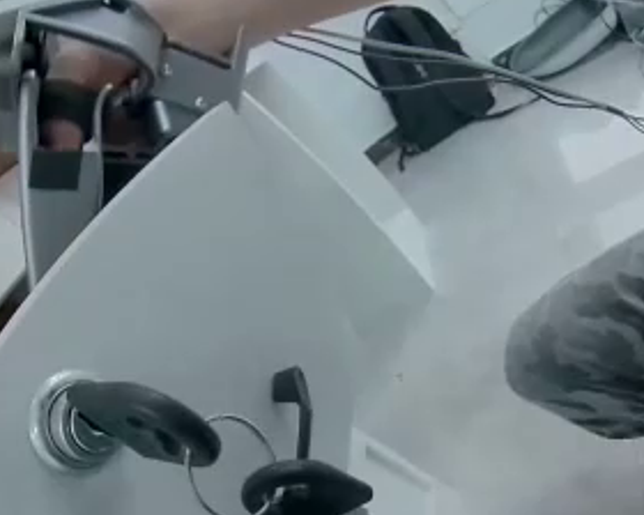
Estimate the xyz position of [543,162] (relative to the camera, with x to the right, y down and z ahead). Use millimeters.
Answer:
(632, -305, 978)

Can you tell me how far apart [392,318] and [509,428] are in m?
0.474

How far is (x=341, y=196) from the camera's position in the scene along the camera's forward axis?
786mm

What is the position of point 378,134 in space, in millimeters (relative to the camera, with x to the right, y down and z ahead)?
(282, -623, 1824)

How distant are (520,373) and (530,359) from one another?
0.020m

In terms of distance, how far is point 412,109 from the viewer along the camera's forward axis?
1.450 m

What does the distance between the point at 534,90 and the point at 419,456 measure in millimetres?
1362

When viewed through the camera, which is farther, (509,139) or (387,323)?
(509,139)

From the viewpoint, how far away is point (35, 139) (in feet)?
0.366

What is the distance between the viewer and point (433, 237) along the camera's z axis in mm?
1105

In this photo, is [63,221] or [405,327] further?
[405,327]

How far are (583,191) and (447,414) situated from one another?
64.3cm

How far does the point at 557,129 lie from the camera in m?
1.029

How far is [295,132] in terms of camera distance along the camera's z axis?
1.004m

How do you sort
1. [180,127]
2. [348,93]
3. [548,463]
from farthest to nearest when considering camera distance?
[348,93]
[548,463]
[180,127]

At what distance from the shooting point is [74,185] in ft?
0.400

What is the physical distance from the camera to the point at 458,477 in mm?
520
